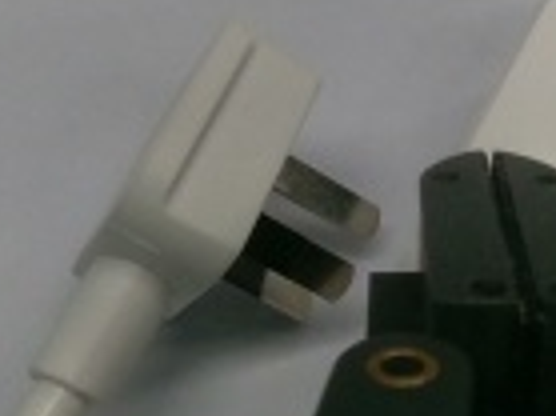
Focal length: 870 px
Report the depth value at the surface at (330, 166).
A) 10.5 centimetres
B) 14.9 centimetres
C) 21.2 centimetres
B)
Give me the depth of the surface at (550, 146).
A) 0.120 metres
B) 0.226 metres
A)
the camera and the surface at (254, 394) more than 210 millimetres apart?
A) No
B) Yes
A)
